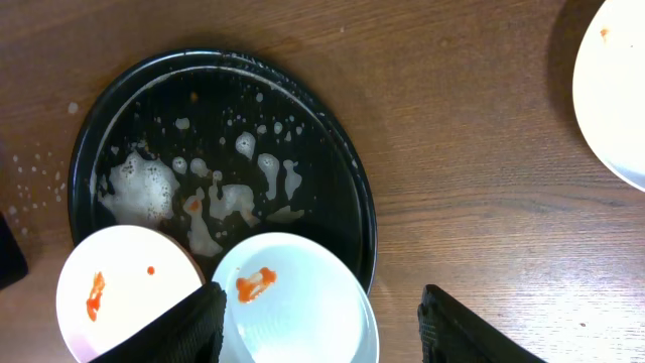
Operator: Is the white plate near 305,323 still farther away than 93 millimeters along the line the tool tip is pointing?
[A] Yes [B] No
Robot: A
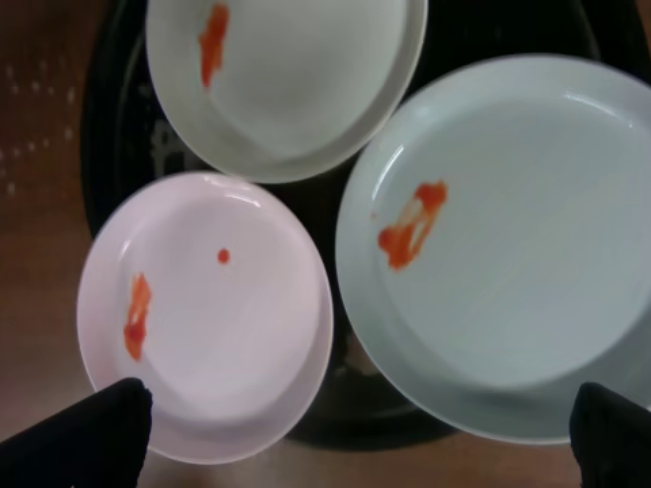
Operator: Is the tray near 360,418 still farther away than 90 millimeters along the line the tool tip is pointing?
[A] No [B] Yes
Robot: B
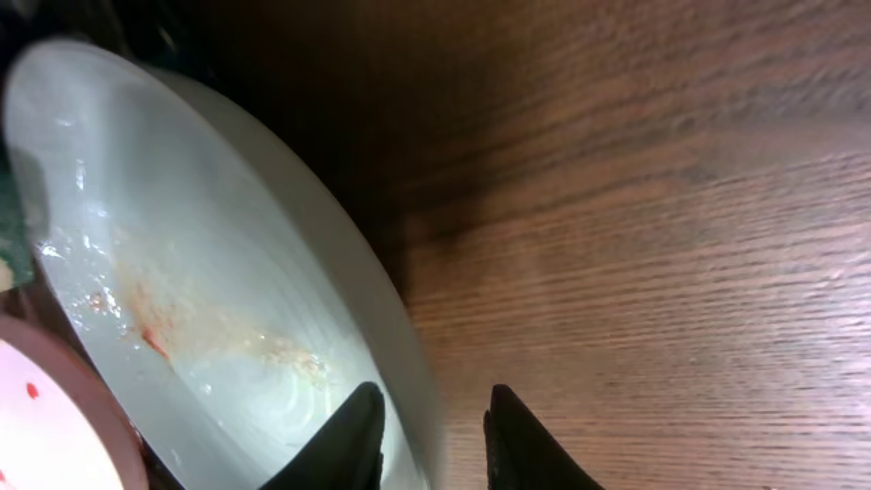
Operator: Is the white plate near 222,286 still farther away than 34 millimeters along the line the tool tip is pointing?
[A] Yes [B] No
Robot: A
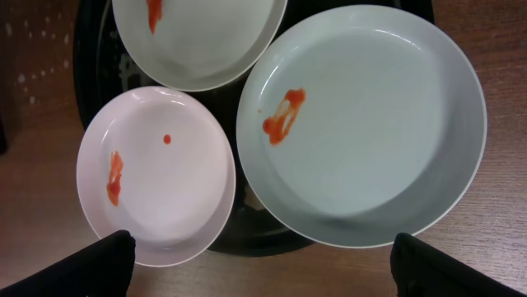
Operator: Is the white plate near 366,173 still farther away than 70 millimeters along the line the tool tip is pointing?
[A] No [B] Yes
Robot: B
